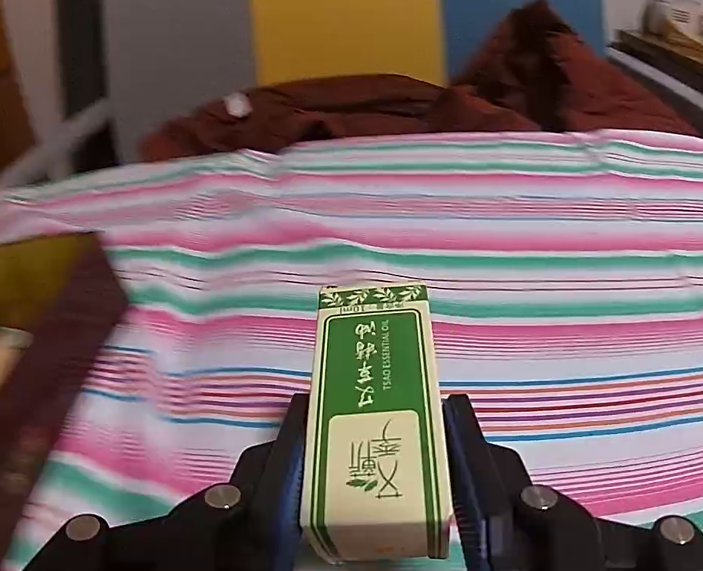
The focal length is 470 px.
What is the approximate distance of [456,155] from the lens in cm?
39.9

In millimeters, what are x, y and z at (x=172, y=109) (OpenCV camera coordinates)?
(-396, -383, 929)

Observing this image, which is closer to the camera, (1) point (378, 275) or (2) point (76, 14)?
(1) point (378, 275)

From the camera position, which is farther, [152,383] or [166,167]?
[166,167]

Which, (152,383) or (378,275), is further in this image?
(378,275)

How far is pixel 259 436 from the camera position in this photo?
19.3 centimetres

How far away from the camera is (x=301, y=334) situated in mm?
241

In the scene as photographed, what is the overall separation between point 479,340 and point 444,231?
103 millimetres

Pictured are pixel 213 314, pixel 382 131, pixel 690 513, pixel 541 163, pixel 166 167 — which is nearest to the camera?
pixel 690 513

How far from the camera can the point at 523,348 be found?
219 millimetres

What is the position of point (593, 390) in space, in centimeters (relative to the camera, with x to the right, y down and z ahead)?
(11.1, 4.9, 19.3)

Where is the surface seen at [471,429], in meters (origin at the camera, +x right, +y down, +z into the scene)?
(0.026, 0.032, 0.098)

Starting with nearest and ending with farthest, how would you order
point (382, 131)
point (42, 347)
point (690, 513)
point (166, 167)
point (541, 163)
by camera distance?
point (690, 513) < point (42, 347) < point (541, 163) < point (166, 167) < point (382, 131)

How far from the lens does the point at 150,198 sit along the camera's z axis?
40.1cm

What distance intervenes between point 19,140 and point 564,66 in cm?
147.0

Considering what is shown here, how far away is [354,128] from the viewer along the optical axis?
80.9 centimetres

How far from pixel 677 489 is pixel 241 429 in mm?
188

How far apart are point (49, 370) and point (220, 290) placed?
0.119m

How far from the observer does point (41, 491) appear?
0.170 meters

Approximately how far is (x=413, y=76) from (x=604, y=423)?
0.852 meters

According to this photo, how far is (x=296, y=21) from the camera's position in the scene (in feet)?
2.734

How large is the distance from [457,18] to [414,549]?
95.3cm

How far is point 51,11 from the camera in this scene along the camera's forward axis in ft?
3.282
